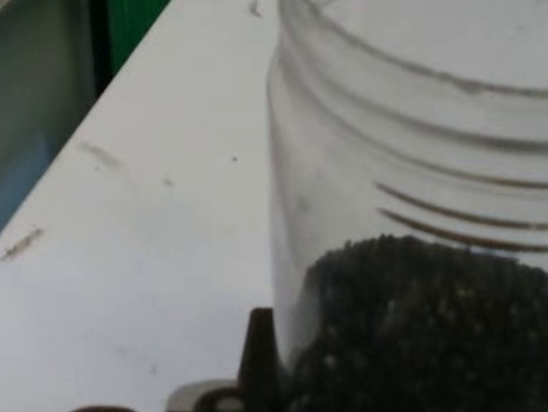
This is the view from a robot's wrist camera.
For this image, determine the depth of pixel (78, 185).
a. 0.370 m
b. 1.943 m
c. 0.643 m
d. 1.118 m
a. 0.370 m
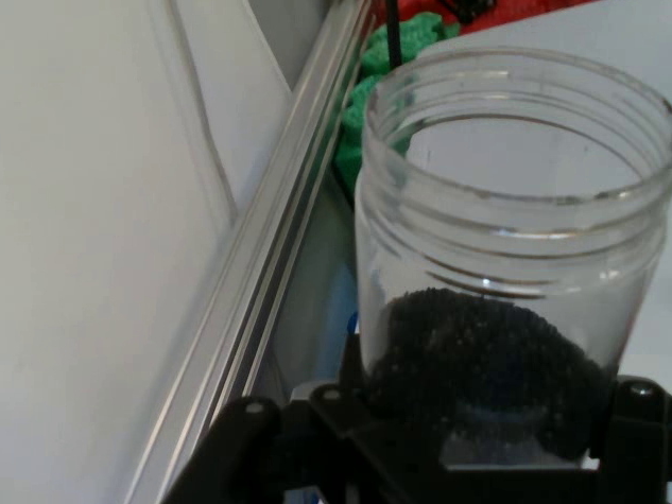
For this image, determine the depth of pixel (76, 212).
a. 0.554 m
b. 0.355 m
a. 0.554 m
